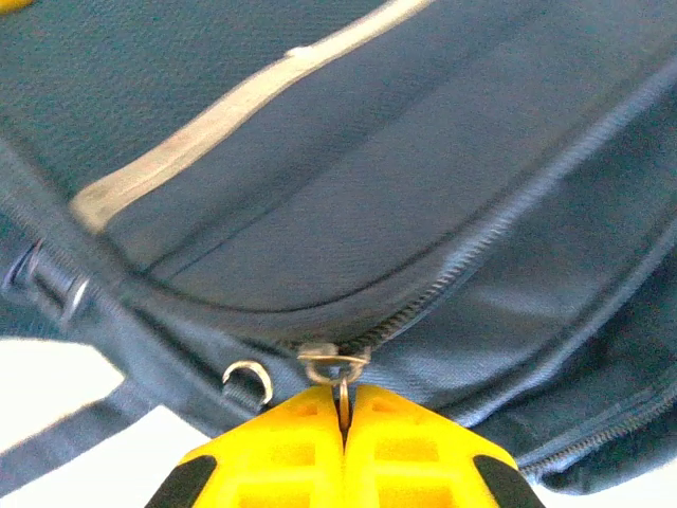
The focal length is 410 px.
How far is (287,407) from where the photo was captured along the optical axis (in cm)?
8.1

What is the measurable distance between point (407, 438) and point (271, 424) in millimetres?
24

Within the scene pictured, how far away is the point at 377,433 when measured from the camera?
0.071 m

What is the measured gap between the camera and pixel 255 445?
0.225 ft

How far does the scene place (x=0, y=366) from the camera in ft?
0.799

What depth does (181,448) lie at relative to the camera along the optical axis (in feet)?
0.746

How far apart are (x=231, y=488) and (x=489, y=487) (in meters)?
0.035

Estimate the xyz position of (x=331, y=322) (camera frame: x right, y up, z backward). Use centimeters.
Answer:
(-0.2, -1.5, -9.3)

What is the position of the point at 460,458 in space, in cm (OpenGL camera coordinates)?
(1.8, -3.1, -6.2)

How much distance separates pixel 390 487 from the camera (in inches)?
2.30

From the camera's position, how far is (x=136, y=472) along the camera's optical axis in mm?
229

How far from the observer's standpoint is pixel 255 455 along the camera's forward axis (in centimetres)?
6.6

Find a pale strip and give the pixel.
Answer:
[234,106]

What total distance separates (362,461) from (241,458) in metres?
0.019

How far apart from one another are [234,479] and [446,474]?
1.19 inches
